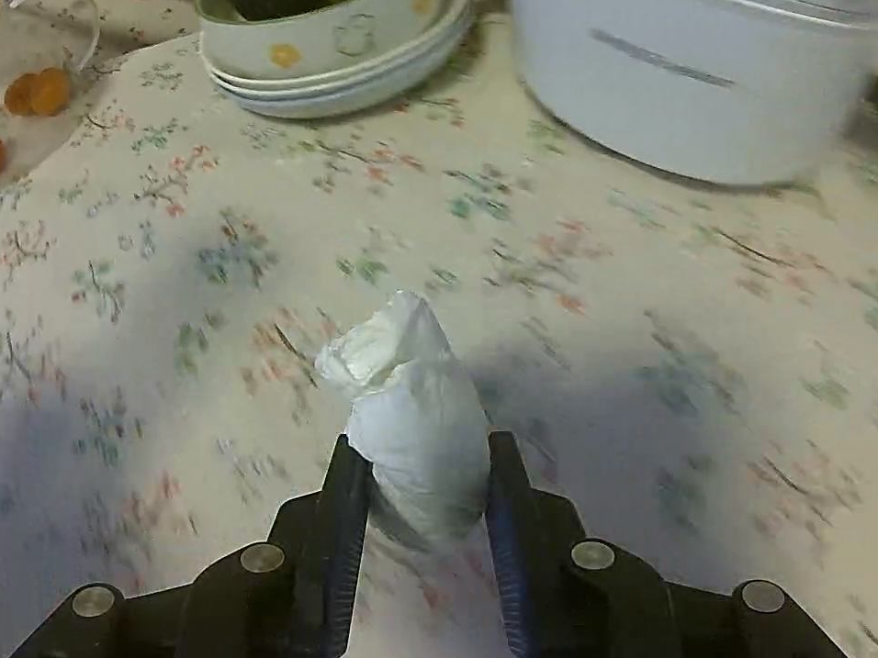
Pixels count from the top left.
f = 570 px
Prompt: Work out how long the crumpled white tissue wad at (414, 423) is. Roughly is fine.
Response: 5 cm

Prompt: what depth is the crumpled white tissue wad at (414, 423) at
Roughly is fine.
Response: 10 cm

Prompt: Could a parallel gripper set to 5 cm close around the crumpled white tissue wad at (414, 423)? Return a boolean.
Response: true

